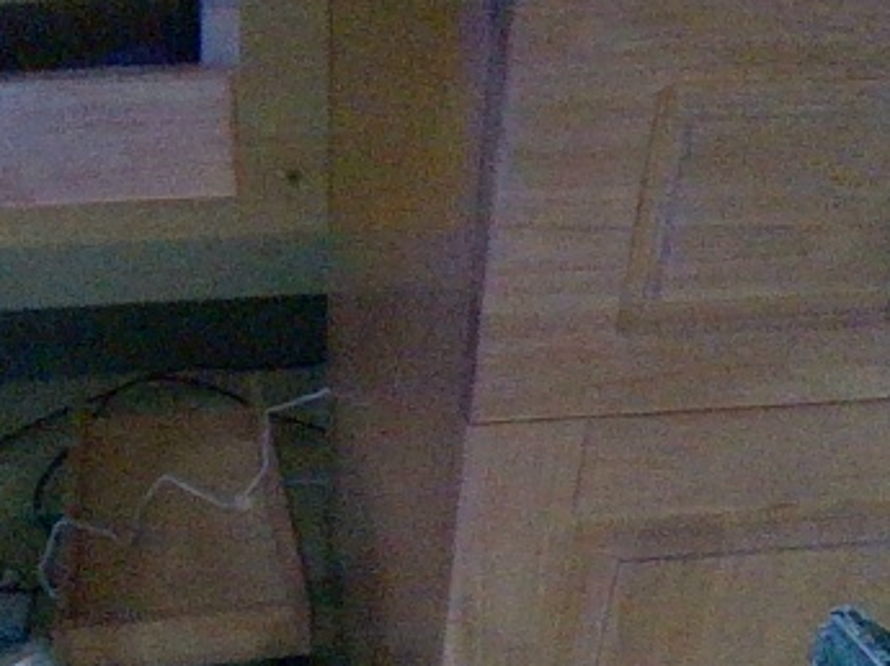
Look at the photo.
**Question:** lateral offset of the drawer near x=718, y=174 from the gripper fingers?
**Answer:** right: 159 mm

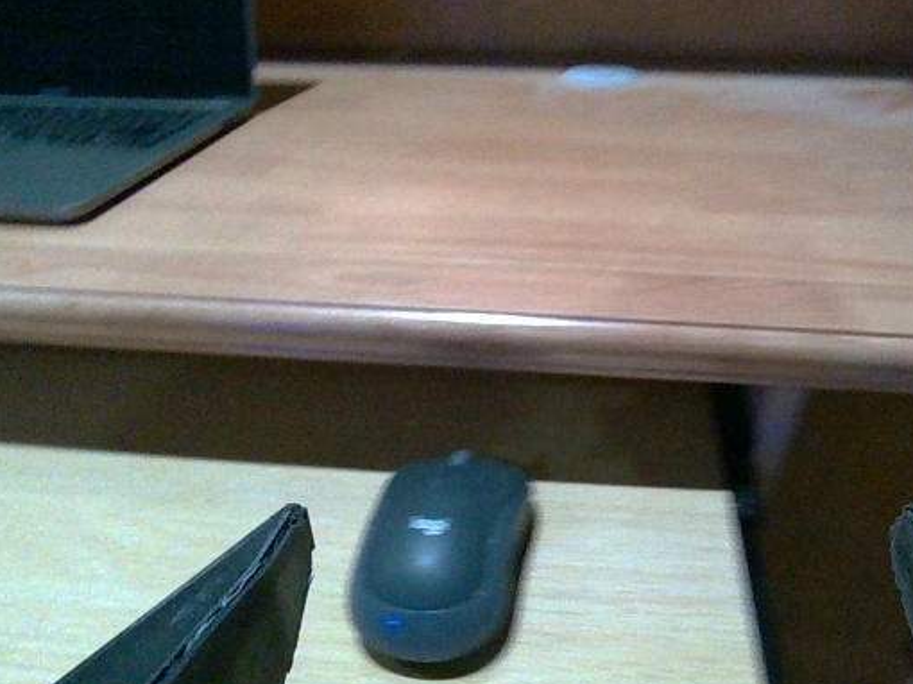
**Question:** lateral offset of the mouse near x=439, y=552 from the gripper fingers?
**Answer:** left: 42 mm

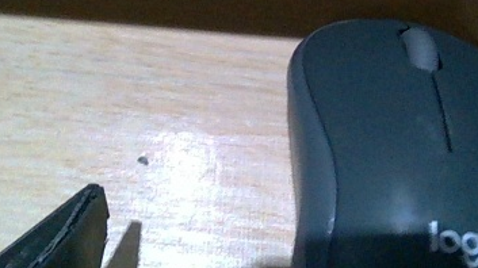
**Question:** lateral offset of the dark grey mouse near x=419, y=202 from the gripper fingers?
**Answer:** right: 19 mm

